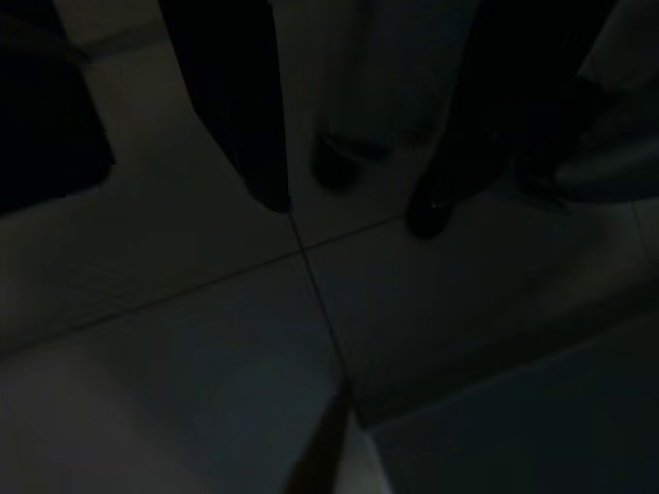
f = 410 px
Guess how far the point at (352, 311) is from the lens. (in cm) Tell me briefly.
From the viewpoint of this photo, the point at (352, 311) is 64.3 cm away.
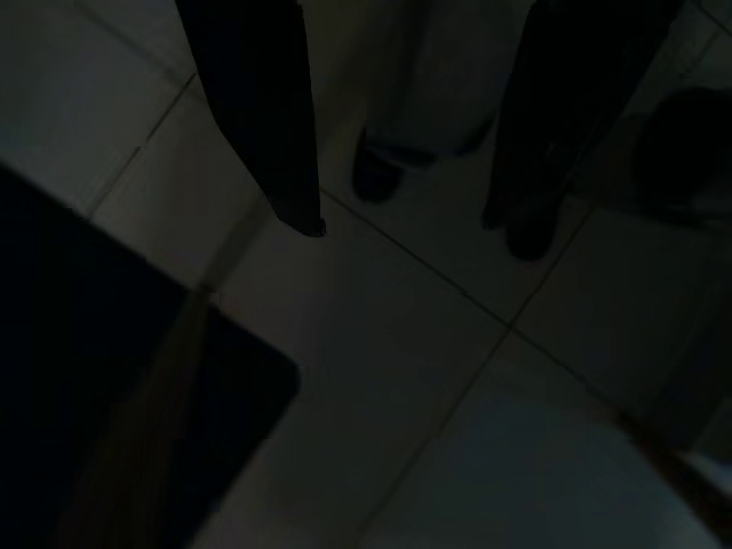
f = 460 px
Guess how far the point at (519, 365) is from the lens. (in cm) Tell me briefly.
From the viewpoint of this photo, the point at (519, 365) is 69.2 cm away.
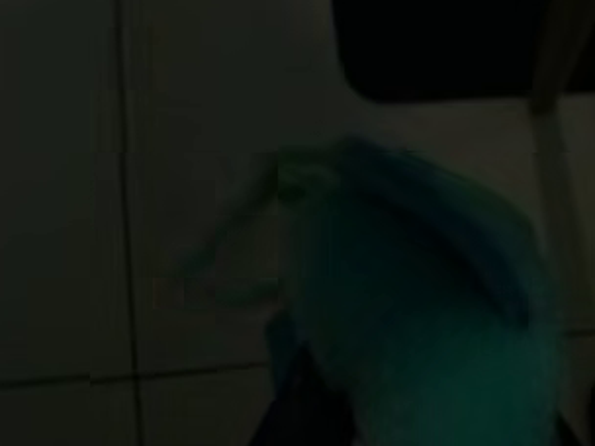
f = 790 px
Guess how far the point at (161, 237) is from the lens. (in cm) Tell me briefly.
From the viewpoint of this photo, the point at (161, 237) is 67.8 cm away.
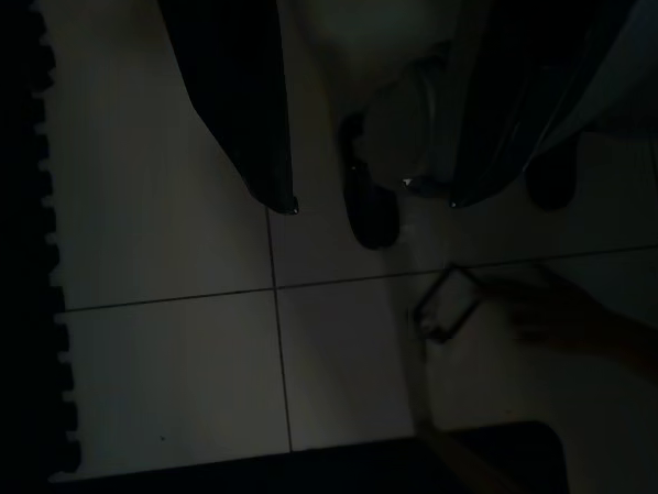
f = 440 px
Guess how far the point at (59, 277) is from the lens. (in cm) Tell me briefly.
From the viewpoint of this photo, the point at (59, 277) is 61.5 cm away.
